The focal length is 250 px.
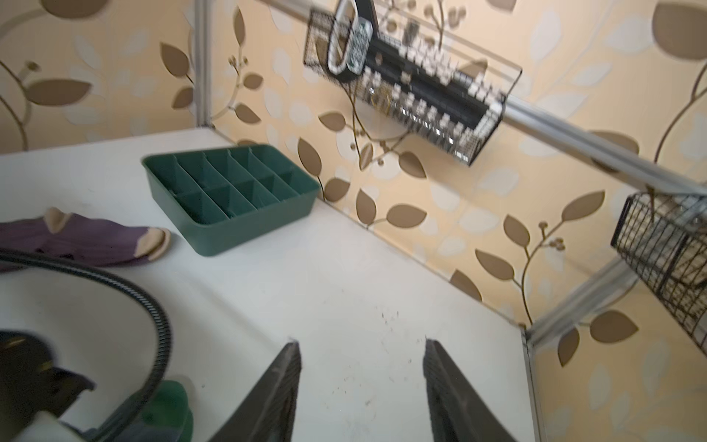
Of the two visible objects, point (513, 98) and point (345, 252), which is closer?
point (513, 98)

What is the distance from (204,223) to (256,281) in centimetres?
18.0

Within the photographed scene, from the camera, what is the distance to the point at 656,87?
406mm

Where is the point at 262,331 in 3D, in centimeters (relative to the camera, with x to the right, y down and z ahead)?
(-16.2, 17.8, 40.4)

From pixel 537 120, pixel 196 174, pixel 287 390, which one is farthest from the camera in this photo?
pixel 196 174

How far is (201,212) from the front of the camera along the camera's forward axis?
0.520 metres

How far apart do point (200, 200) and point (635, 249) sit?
2.769 feet

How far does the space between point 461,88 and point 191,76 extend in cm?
83.0

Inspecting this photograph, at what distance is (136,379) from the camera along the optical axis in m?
0.310

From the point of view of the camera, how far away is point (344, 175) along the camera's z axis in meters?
0.722

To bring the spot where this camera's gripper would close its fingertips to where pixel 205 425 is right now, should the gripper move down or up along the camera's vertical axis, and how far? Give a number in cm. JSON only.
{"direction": "down", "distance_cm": 18.9}

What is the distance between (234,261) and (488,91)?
0.522 metres

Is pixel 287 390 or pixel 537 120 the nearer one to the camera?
pixel 287 390

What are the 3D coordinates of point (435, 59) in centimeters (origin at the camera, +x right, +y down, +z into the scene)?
(11.3, -22.5, 38.4)

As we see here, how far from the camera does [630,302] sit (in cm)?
47.9

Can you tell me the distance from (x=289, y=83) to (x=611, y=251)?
33.45 inches

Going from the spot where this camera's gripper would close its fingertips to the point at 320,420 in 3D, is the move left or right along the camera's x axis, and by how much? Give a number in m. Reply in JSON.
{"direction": "left", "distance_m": 0.057}

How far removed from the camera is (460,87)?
1.249 ft

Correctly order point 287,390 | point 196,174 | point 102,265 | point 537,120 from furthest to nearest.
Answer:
1. point 196,174
2. point 537,120
3. point 102,265
4. point 287,390

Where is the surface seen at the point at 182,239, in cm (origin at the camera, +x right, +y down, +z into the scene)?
(-34.8, 4.5, 48.1)

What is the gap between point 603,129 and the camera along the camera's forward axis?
452mm

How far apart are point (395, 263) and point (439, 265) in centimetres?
13.8

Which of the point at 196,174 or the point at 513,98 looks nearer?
the point at 513,98

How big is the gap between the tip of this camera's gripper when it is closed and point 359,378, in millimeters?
368

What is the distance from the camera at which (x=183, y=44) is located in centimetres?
72.0

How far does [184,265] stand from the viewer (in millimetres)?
443

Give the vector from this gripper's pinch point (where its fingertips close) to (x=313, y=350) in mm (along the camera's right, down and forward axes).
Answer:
(-79, 160, 316)
